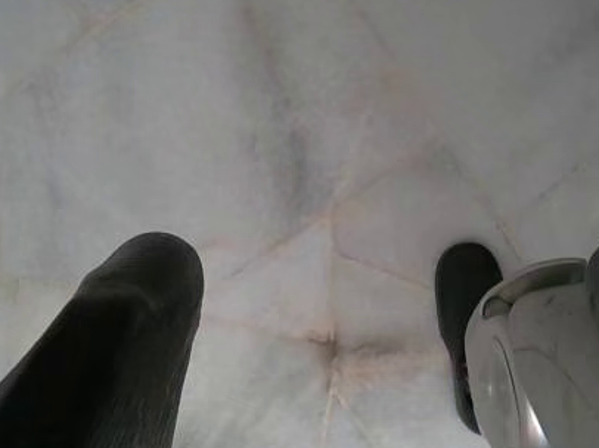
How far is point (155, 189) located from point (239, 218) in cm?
9.6

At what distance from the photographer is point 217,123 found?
63.3cm

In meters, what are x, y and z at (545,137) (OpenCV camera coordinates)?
(0.243, -0.086, 0.573)

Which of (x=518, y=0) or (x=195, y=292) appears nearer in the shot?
(x=195, y=292)

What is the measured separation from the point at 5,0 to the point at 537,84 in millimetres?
567

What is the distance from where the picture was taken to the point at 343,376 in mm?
614

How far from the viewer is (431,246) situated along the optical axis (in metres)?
0.595

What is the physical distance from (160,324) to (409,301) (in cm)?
54.0

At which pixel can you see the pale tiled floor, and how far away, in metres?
(320, 70), 0.611 metres

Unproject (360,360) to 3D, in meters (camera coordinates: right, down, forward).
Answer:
(0.064, 0.140, 0.610)

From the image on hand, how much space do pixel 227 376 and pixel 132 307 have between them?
22.89 inches

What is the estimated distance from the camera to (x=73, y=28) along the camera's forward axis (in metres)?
0.659

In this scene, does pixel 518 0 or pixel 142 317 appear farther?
pixel 518 0

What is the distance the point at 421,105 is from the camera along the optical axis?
593 millimetres

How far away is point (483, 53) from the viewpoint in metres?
0.581

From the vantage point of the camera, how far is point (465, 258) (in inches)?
22.79

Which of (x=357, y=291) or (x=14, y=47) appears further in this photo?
(x=14, y=47)

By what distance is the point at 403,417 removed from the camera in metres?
0.604
